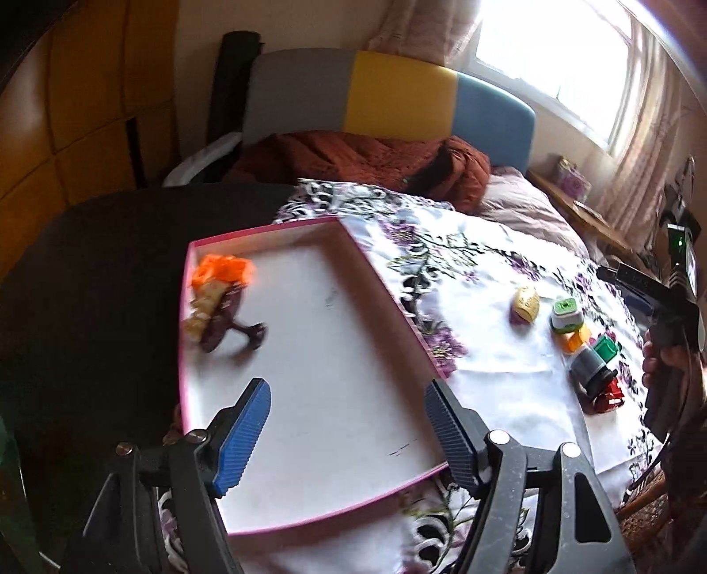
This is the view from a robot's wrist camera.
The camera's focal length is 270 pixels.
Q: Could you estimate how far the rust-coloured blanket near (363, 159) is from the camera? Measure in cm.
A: The camera is 68.7 cm from the rust-coloured blanket near (363, 159).
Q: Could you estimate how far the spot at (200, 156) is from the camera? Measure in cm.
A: The camera is 61.6 cm from the spot at (200, 156).
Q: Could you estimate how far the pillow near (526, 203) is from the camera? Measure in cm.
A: The camera is 60.9 cm from the pillow near (526, 203).
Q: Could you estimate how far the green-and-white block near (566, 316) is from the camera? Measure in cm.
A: The camera is 28.4 cm from the green-and-white block near (566, 316).
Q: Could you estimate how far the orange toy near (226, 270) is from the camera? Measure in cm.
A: The camera is 26.5 cm from the orange toy near (226, 270).
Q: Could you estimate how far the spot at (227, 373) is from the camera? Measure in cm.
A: The camera is 21.0 cm from the spot at (227, 373).
